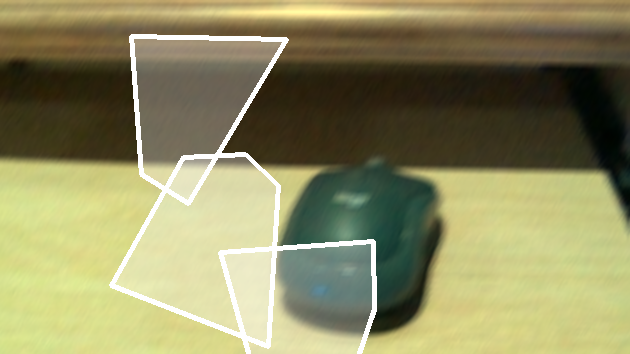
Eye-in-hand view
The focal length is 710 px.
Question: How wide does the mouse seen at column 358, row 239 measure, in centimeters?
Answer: 5.8 cm

